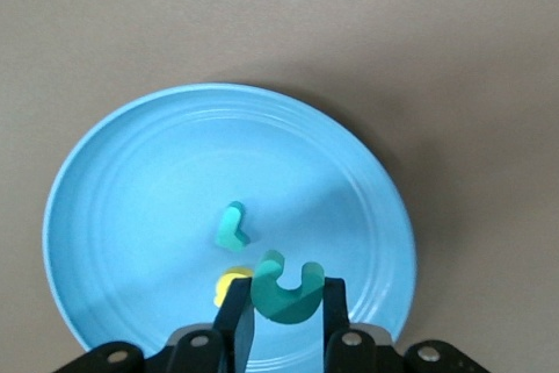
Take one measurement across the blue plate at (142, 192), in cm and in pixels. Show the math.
Physical size: about 18.7 cm
Edge pixels: (44, 229), (402, 203)
Size in pixels = sqrt((402 - 44)^2 + (229 - 203)^2) = 359 px
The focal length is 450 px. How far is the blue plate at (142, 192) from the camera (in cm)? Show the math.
Distance = focal length * physical size / size in pixels = 450 * 18.7 / 359 = 23.4 cm
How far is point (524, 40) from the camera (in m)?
0.225
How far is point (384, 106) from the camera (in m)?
0.236
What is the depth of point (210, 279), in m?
0.259
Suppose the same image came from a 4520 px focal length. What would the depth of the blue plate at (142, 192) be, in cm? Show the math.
Distance = focal length * physical size / size in pixels = 4520 * 18.7 / 359 = 235.4 cm
